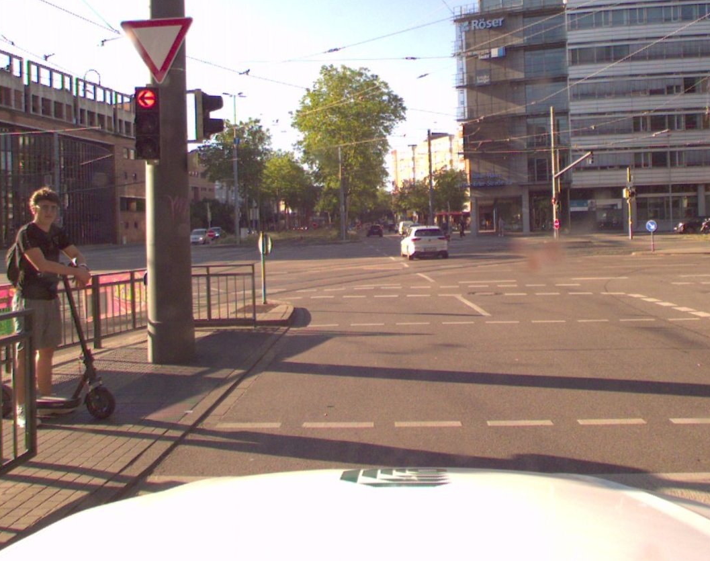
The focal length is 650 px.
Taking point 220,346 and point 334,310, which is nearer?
point 220,346

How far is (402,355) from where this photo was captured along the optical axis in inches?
308

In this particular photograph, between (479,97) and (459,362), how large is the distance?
195 ft

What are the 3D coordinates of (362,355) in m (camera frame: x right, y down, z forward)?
(0.11, 0.87, 7.94)

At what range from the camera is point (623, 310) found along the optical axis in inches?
439

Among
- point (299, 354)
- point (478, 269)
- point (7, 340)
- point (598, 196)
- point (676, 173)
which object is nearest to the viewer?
point (7, 340)

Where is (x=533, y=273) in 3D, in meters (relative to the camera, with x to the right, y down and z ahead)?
(5.24, -0.24, 18.76)

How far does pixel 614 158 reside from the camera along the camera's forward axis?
57.5 m

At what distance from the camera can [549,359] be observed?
7298mm

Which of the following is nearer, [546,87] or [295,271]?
[295,271]

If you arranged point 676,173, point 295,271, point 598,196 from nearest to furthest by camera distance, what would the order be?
point 295,271, point 676,173, point 598,196

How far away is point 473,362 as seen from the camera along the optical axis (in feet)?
23.9

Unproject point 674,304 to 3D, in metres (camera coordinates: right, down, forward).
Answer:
(5.81, 0.43, 11.63)

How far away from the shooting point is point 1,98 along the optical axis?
67.1 m

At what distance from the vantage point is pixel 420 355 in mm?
7691

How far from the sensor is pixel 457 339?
8.60 metres

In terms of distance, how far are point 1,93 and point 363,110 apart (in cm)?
3713

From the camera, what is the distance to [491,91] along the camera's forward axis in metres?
61.8

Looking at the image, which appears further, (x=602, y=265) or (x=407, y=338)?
(x=602, y=265)

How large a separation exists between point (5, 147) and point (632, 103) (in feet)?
197

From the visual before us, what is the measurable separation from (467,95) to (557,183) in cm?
1238

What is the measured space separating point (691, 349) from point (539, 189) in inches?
2383

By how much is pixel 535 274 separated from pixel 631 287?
3757 mm
